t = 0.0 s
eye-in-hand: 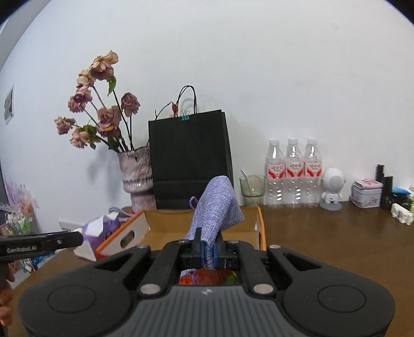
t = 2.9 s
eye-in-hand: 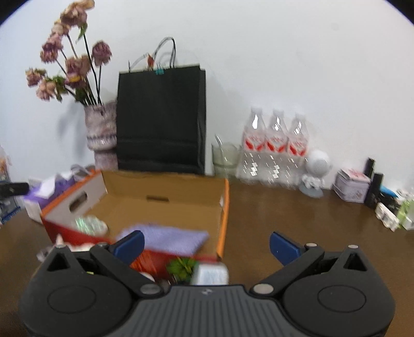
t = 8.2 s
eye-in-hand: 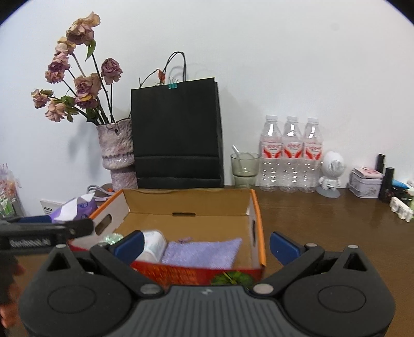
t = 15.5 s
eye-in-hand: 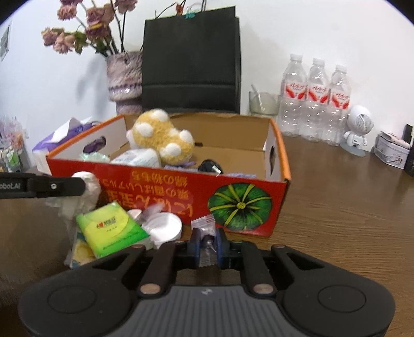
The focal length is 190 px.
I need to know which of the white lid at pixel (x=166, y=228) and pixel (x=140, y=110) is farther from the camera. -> I think pixel (x=140, y=110).
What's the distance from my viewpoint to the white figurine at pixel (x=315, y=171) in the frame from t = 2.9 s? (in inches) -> It's about 19.2 in away.
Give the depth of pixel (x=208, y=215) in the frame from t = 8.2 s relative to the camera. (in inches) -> Approximately 18.2 in.
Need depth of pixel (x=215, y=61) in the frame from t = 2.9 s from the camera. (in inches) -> I'd estimate 18.8 in.
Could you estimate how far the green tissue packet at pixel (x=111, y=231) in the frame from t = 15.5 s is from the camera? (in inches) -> 5.8 in or so.
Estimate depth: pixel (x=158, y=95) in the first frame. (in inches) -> Close to 25.5 in.
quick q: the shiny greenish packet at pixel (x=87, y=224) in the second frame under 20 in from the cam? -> Yep.
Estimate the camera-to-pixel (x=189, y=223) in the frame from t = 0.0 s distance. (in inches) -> Roughly 20.5 in.
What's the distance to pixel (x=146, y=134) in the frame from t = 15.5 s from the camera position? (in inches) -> Roughly 10.1 in from the viewpoint.
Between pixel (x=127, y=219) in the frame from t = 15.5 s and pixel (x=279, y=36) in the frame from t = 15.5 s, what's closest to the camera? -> Should be pixel (x=127, y=219) in the frame from t = 15.5 s.
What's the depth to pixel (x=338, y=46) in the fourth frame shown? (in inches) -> About 12.7 in from the camera.
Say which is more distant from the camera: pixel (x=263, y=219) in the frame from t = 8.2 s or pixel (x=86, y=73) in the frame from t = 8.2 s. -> Pixel (x=86, y=73) in the frame from t = 8.2 s is further.
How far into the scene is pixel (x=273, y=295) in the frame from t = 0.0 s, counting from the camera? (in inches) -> Approximately 2.1 in.
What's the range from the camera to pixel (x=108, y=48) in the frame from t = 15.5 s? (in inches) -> 15.6 in, roughly.
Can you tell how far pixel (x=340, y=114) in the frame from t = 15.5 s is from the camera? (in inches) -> Looks like 15.2 in.
